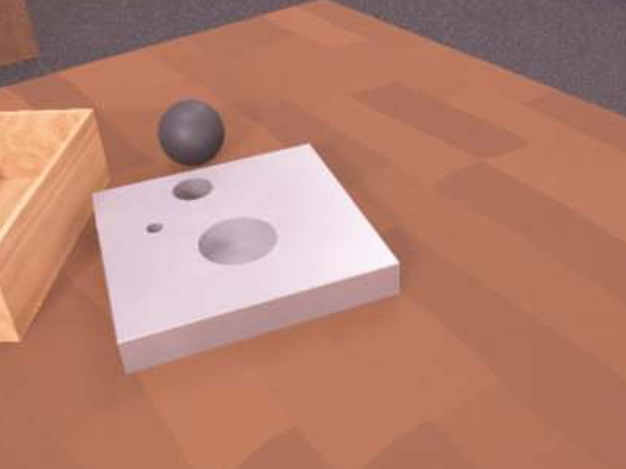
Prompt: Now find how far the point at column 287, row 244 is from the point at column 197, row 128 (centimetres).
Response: 10

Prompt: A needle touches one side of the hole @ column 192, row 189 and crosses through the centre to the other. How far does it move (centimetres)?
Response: 2

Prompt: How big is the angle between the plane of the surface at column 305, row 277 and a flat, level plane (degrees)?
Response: 0

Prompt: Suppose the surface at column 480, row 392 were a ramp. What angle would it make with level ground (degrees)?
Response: 0

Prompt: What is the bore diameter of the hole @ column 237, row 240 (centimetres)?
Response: 3

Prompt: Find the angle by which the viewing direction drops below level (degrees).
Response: 36

